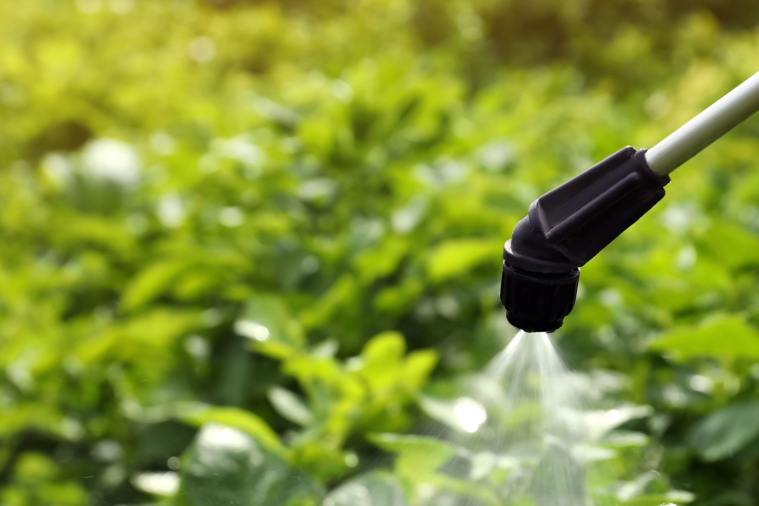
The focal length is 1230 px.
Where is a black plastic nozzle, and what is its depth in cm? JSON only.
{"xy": [572, 235], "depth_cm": 37.7}
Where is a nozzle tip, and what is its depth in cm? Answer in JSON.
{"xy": [538, 298], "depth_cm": 38.6}
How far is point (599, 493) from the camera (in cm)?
48.9
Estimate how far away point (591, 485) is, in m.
0.50
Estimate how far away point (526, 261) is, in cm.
38.3
